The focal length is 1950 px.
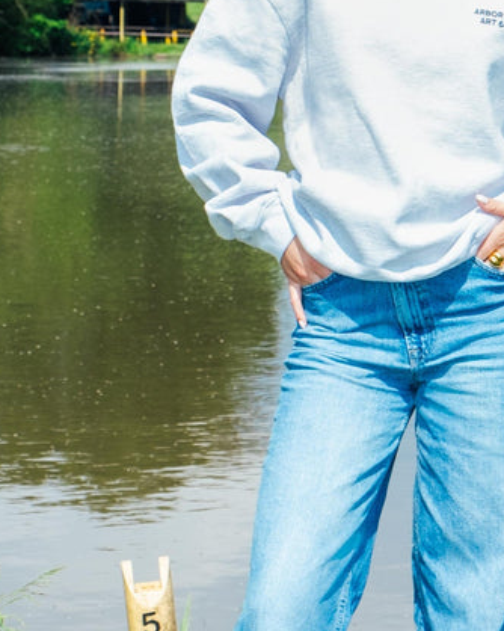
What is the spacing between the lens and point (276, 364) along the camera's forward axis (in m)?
9.34

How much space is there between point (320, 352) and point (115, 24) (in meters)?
62.3

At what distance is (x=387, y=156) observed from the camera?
290 cm

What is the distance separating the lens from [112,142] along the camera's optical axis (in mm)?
22979

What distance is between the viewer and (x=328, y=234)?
9.67 feet

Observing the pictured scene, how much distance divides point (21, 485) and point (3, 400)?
1522 millimetres

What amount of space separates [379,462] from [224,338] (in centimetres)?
719

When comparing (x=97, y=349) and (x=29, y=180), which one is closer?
(x=97, y=349)

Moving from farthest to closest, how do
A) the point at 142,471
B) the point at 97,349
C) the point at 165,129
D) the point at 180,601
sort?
the point at 165,129 → the point at 97,349 → the point at 142,471 → the point at 180,601

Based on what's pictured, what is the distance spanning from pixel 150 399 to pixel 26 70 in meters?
36.7

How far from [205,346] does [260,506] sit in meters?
6.89

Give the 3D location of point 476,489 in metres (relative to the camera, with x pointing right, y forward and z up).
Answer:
(0.33, 2.90, -0.26)

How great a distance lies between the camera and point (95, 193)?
1715cm

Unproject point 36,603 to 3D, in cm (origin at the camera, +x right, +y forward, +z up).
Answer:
(-61, 558, -81)

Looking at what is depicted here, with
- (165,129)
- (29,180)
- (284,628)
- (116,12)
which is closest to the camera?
(284,628)

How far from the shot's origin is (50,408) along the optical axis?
831 centimetres

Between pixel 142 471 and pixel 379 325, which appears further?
pixel 142 471

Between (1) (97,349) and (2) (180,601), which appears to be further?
(1) (97,349)

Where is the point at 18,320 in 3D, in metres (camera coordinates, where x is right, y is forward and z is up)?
(-1.24, 10.46, -0.03)

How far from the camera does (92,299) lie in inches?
443

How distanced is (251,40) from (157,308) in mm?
8039

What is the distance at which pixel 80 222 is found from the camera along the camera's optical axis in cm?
1500

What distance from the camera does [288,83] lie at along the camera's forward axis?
10.2ft
